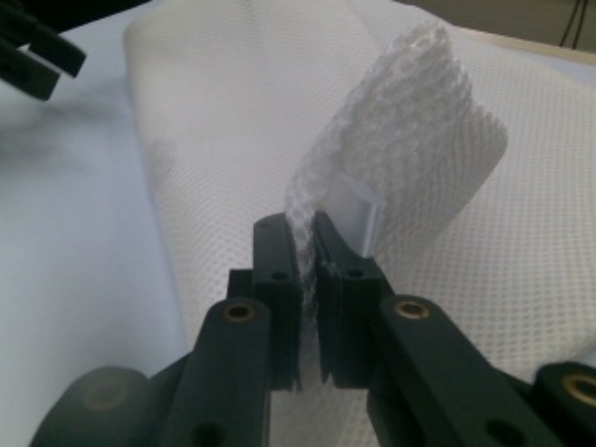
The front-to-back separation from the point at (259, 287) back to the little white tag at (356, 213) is 0.023 metres.
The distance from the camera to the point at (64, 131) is 0.314 metres.
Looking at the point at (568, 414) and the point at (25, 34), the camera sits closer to the point at (568, 414).
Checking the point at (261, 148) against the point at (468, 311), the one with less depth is the point at (468, 311).
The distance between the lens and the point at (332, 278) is 0.082 metres.
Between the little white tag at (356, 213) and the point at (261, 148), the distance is 0.161 metres.
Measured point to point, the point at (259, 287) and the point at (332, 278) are 0.015 metres apart.
